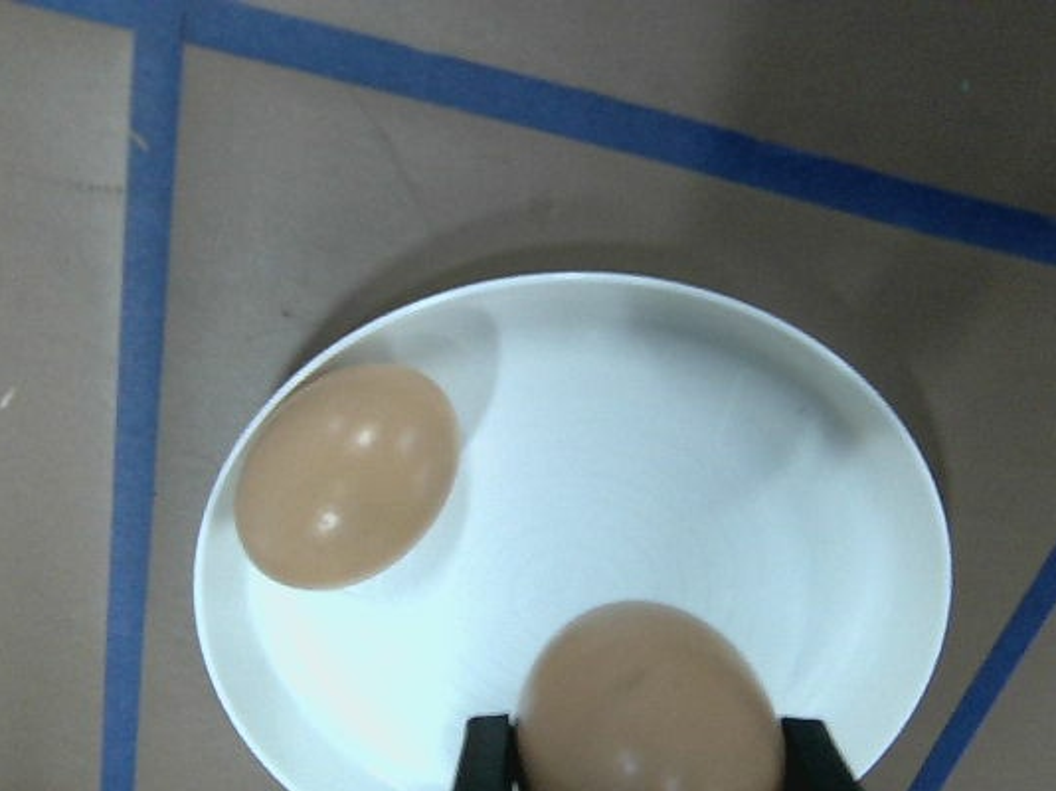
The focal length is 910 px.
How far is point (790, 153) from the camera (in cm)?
19.4
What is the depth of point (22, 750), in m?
0.272
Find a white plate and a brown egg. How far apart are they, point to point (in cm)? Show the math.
White plate: pixel (671, 449), depth ≈ 22.0 cm
Brown egg: pixel (649, 732), depth ≈ 11.7 cm
Gap across the image ≈ 4.2 cm
Depth gap = 22.0 − 11.7 = 10.3 cm
Straight-line distance = √(gap across the image² + depth gap²) = √(4.2² + 10.3²) = 11.1 cm
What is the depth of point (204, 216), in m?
0.200
